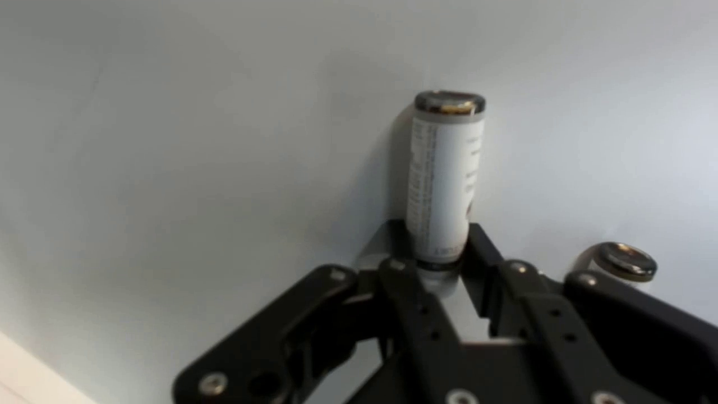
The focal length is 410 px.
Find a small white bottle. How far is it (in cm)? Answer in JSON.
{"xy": [446, 179], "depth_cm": 14.1}
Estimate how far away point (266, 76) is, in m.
0.141
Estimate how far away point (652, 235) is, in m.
0.195
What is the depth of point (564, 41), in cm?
14.8
